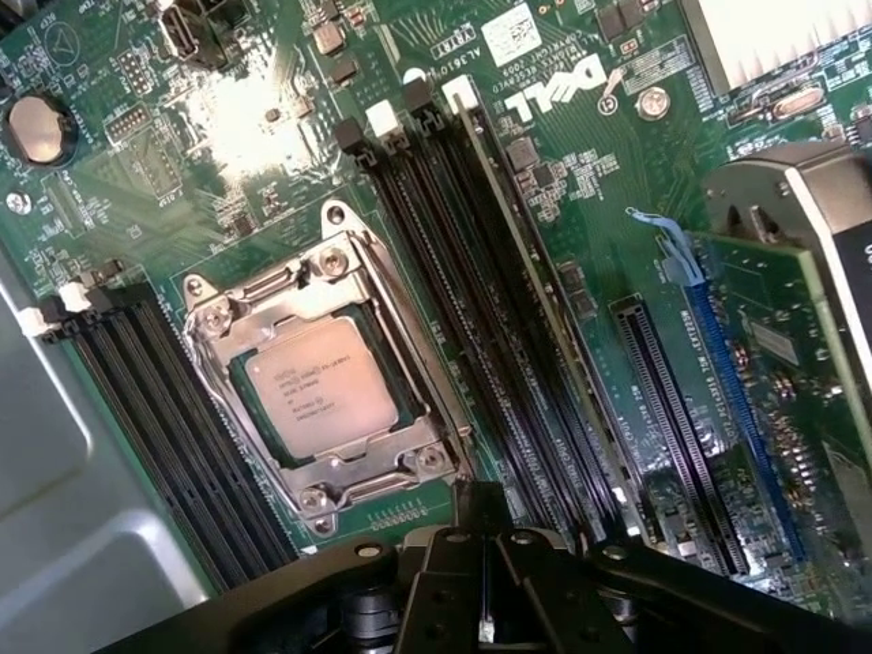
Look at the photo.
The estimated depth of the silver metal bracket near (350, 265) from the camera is 0.162 m.
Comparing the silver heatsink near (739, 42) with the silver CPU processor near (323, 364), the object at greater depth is the silver CPU processor.
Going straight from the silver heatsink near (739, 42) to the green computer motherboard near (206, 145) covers 0.149 m.
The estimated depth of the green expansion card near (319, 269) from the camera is 0.164 m.
